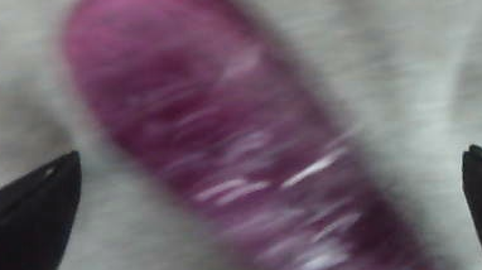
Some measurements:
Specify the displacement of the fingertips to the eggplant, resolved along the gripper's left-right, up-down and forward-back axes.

It's 4 millimeters left, 13 millimeters up and 21 millimeters back.

